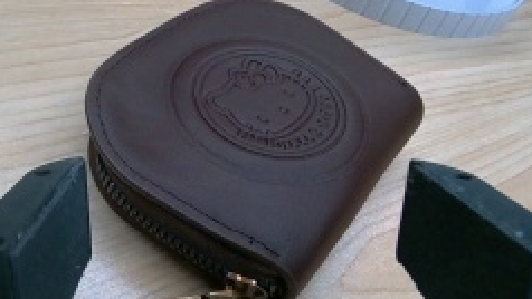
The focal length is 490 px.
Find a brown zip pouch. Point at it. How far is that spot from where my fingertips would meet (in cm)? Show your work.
Where the fingertips would meet: pixel (240, 195), depth ≈ 11.4 cm
Brown zip pouch: pixel (253, 121), depth ≈ 14.6 cm
Ahead = object depth − fingertip depth = 14.6 − 11.4 = 3.2 cm
Right of the fingertips ≈ 0.7 cm
Down from the fingertips ≈ -2.0 cm
Distance = √(ahead² + right² + down²) = √(3.2² + 0.7² + (-2.0)²) = 3.8 cm
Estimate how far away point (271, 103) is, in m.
0.152
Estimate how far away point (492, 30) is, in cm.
27.1
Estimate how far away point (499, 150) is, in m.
0.205
